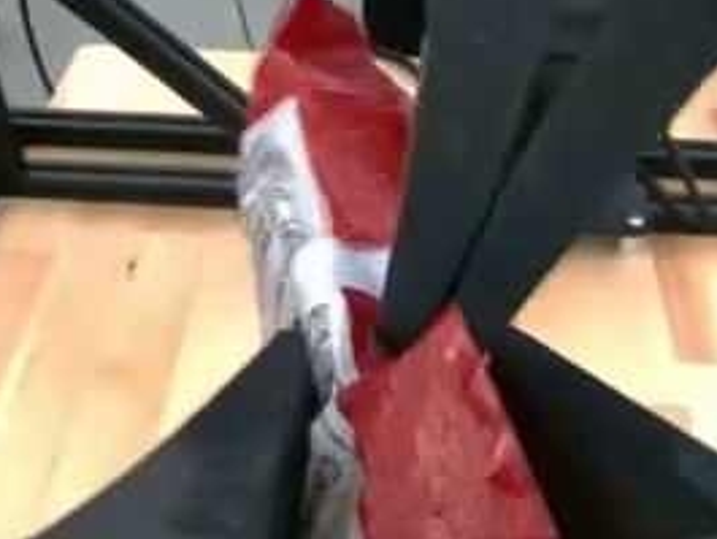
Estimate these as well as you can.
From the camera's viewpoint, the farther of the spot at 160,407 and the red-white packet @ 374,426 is the spot at 160,407.
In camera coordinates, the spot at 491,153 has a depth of 9 centimetres.
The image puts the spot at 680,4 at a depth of 8 centimetres.
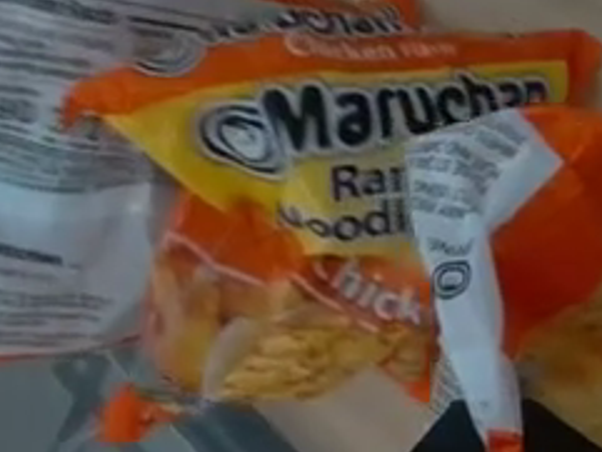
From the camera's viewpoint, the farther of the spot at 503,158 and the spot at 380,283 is the spot at 380,283.
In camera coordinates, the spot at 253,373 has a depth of 19 centimetres.
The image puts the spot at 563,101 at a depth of 20 centimetres.
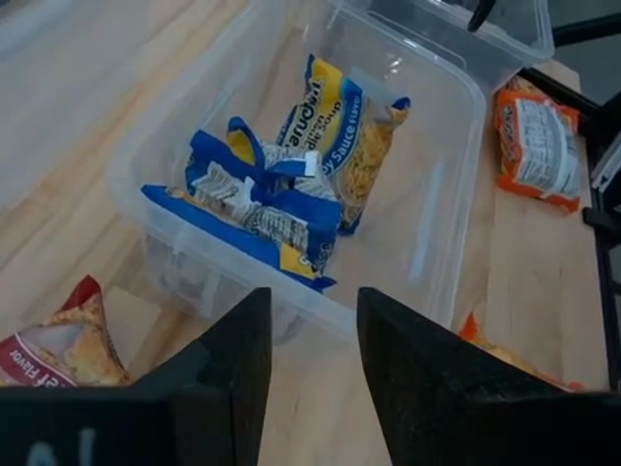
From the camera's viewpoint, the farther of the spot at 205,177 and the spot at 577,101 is the spot at 577,101.
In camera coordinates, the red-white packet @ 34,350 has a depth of 24 centimetres.
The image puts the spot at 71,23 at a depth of 28 centimetres.
